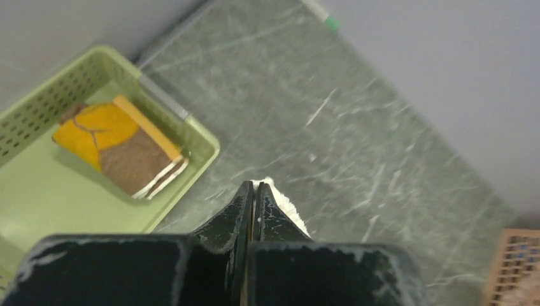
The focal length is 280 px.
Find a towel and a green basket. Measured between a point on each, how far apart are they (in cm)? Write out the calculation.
Towel: at (106, 132), depth ≈ 34.5 cm
Green basket: at (60, 199), depth ≈ 37.0 cm
Offset across the image ≈ 11.8 cm
Depth offset = 37.0 − 34.5 = 2.5 cm
Total distance = √(offset across the image² + depth offset²) = √(11.8² + 2.5²) = 12.1 cm
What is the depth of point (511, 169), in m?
0.617
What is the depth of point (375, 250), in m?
0.033
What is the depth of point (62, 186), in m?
0.373
